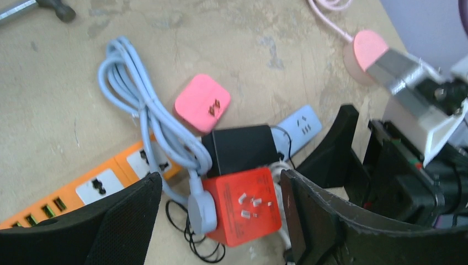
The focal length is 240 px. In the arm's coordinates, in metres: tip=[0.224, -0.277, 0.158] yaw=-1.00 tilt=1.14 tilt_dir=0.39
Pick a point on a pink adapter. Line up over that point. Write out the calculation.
Pink adapter: at (203, 99)
Spot straight below the gripper: (197, 180)
Offset right in the picture ≈ 0.014 m
Offset up in the picture ≈ 0.101 m
Picture right, in the arm's axes = (cos(yaw), sin(yaw)) = (cos(-1.00), sin(-1.00)) = (0.540, -0.841)
Picture up, in the arm's axes = (-sin(yaw), cos(yaw)) = (0.841, 0.540)
Move = offset right · picture right + offset up · picture up = 0.014 · (0.540, -0.841) + 0.101 · (0.841, 0.540) = (0.093, 0.043) m
Goal = tip + move = (0.224, -0.277) + (0.093, 0.043) = (0.317, -0.234) m
Length of the move = √(0.093² + 0.043²) = 0.102 m
Lined up already (within 0.02 m)? 0.102 ≥ 0.02, so no
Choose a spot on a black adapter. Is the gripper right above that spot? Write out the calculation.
Black adapter: at (241, 147)
Spot straight below the gripper: (197, 180)
Offset right in the picture ≈ 0.040 m
Offset up in the picture ≈ 0.033 m
Picture right, in the arm's axes = (cos(yaw), sin(yaw)) = (cos(-1.00), sin(-1.00)) = (0.540, -0.841)
Picture up, in the arm's axes = (-sin(yaw), cos(yaw)) = (0.841, 0.540)
Move = offset right · picture right + offset up · picture up = 0.040 · (0.540, -0.841) + 0.033 · (0.841, 0.540) = (0.049, -0.016) m
Goal = tip + move = (0.224, -0.277) + (0.049, -0.016) = (0.273, -0.293) m
Length of the move = √(0.049² + (-0.016)²) = 0.052 m
Lined up (within 0.02 m)? 0.052 ≥ 0.02, so no
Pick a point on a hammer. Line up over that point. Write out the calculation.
Hammer: at (65, 13)
Spot straight below the gripper: (197, 180)
Offset right in the picture ≈ -0.141 m
Offset up in the picture ≈ 0.175 m
Picture right, in the arm's axes = (cos(yaw), sin(yaw)) = (cos(-1.00), sin(-1.00)) = (0.540, -0.841)
Picture up, in the arm's axes = (-sin(yaw), cos(yaw)) = (0.841, 0.540)
Move = offset right · picture right + offset up · picture up = -0.141 · (0.540, -0.841) + 0.175 · (0.841, 0.540) = (0.071, 0.213) m
Goal = tip + move = (0.224, -0.277) + (0.071, 0.213) = (0.295, -0.064) m
Length of the move = √(0.071² + 0.213²) = 0.225 m
Lined up already (within 0.02 m)? 0.225 ≥ 0.02, so no
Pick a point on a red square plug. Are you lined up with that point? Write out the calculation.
Red square plug: at (241, 190)
Spot straight below the gripper: (197, 180)
Offset right in the picture ≈ 0.036 m
Offset up in the picture ≈ -0.009 m
Picture right, in the arm's axes = (cos(yaw), sin(yaw)) = (cos(-1.00), sin(-1.00)) = (0.540, -0.841)
Picture up, in the arm's axes = (-sin(yaw), cos(yaw)) = (0.841, 0.540)
Move = offset right · picture right + offset up · picture up = 0.036 · (0.540, -0.841) + (-0.009) · (0.841, 0.540) = (0.012, -0.035) m
Goal = tip + move = (0.224, -0.277) + (0.012, -0.035) = (0.236, -0.312) m
Length of the move = √(0.012² + (-0.035)²) = 0.037 m
Lined up (within 0.02 m)? 0.037 ≥ 0.02, so no
